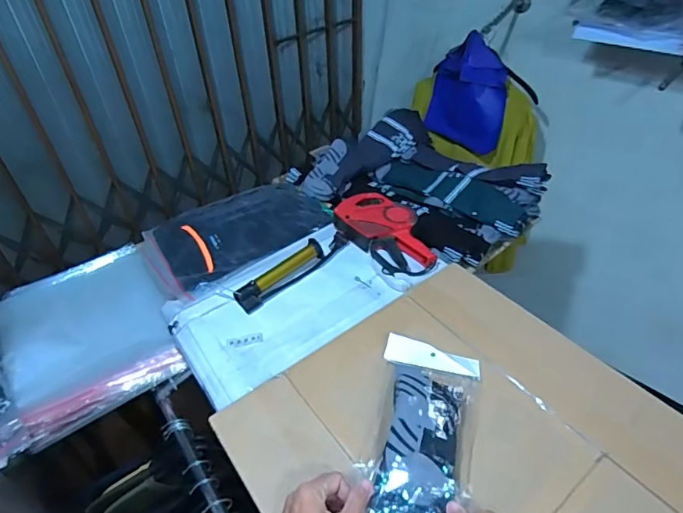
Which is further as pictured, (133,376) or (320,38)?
(320,38)

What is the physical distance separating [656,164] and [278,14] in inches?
56.75

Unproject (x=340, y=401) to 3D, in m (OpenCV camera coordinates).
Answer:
(-0.003, 0.206, 0.673)

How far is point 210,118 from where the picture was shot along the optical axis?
1.875 metres

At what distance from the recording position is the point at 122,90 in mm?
1652

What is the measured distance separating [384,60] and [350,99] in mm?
304

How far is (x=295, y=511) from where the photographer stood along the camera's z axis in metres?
0.511

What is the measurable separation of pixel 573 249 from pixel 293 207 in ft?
3.814

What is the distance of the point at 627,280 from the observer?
1651 mm

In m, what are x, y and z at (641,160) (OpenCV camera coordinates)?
(0.923, -0.297, 1.474)

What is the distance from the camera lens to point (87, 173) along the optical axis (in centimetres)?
174.1

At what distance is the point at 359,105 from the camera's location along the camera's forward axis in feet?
7.451

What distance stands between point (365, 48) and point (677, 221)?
136.3 cm

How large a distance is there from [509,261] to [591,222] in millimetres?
300

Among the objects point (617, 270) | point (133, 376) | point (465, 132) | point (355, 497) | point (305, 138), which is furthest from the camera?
point (305, 138)

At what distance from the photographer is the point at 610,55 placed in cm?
139.4

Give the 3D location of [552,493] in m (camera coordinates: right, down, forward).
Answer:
(0.251, 0.282, 0.580)

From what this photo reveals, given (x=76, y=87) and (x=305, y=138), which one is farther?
(x=305, y=138)

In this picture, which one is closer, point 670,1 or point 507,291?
point 670,1

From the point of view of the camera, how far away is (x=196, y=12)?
163.9 cm

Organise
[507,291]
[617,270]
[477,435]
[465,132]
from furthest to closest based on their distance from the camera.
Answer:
[507,291] > [617,270] > [465,132] > [477,435]

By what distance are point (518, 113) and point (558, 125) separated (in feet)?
0.891

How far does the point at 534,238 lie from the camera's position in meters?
1.796
